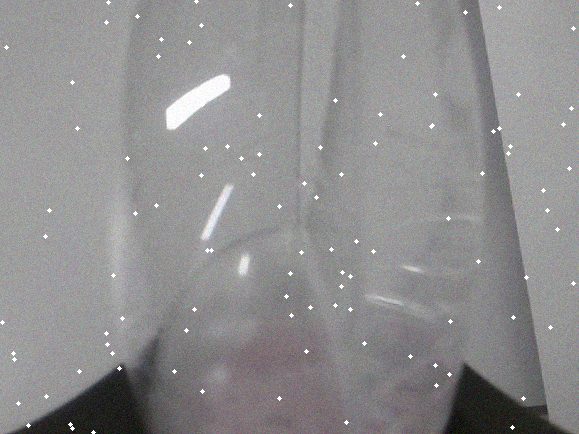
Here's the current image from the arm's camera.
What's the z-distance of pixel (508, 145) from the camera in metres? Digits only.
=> 0.372
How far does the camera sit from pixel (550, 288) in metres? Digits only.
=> 0.323
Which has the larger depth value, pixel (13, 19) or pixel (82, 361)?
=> pixel (13, 19)
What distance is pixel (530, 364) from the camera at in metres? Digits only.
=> 0.329
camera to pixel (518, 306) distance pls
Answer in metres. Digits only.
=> 0.340
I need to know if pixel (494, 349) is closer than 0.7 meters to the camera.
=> yep
